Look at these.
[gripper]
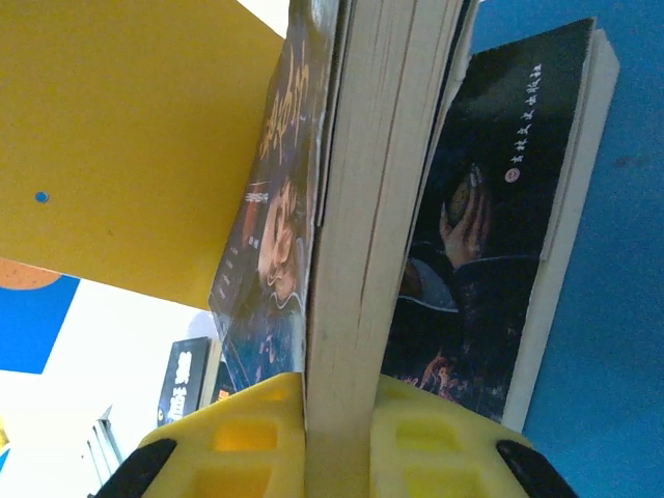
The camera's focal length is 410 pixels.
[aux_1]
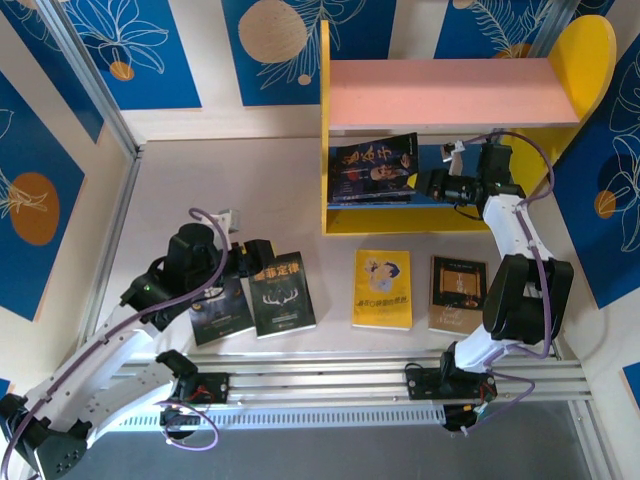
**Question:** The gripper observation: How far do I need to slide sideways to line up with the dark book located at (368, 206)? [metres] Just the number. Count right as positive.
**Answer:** +0.005

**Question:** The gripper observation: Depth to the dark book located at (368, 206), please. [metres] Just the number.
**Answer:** 0.061

